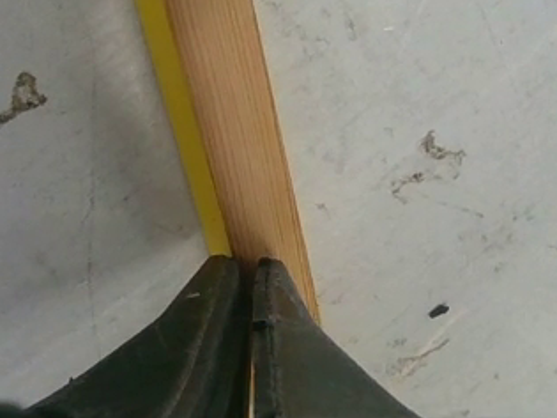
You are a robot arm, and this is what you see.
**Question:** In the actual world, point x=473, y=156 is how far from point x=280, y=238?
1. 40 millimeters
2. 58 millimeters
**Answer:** 2

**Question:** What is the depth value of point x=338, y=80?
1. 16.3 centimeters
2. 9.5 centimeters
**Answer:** 1

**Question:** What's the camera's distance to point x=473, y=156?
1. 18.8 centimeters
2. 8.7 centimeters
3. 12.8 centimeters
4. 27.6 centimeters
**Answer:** 1

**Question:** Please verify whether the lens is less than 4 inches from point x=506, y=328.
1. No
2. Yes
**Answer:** 1

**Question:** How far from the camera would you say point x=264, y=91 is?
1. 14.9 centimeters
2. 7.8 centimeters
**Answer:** 1

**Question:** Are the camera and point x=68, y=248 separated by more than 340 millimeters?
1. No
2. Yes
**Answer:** 1

